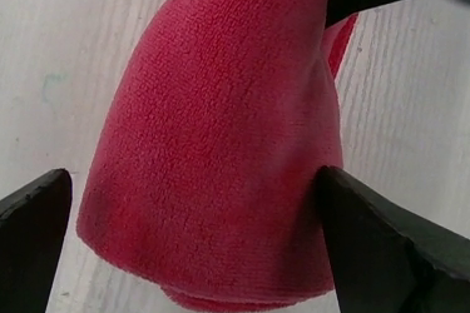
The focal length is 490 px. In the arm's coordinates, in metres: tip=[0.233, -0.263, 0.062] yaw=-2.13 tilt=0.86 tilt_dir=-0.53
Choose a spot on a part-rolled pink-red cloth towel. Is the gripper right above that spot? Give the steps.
Part-rolled pink-red cloth towel: pixel (219, 133)
Going straight down, the gripper lands at: (194, 173)
Error right in the image ~ 0.009 m
Error up in the image ~ 0.013 m
Image right, in the arm's axes = (cos(yaw), sin(yaw)) = (cos(-2.13), sin(-2.13)) = (-0.531, -0.848)
Image up, in the arm's axes = (-sin(yaw), cos(yaw)) = (0.848, -0.531)
Move = error right * image right + error up * image up = 0.009 * (-0.531, -0.848) + 0.013 * (0.848, -0.531) = (0.006, -0.015) m
Goal = tip + move = (0.233, -0.263) + (0.006, -0.015) = (0.239, -0.278) m
Length of the move = sqrt(0.006**2 + (-0.015)**2) = 0.016 m
Lined up (within 0.02 m)? 0.016 < 0.02, so yes
